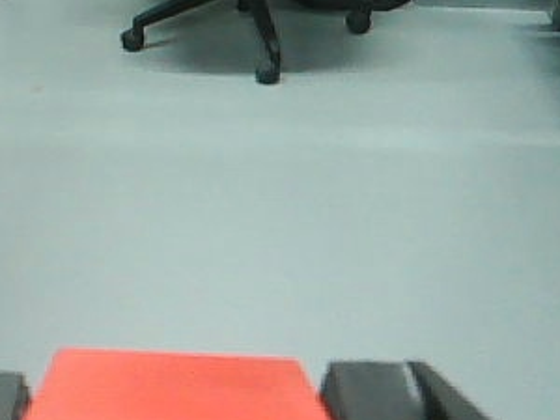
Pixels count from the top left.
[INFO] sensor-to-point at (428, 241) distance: 174 centimeters
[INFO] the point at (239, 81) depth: 220 centimeters
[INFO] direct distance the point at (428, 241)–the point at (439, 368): 32 centimeters
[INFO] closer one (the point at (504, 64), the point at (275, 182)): The point at (275, 182)
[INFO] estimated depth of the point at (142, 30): 228 centimeters
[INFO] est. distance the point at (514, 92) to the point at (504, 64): 14 centimeters
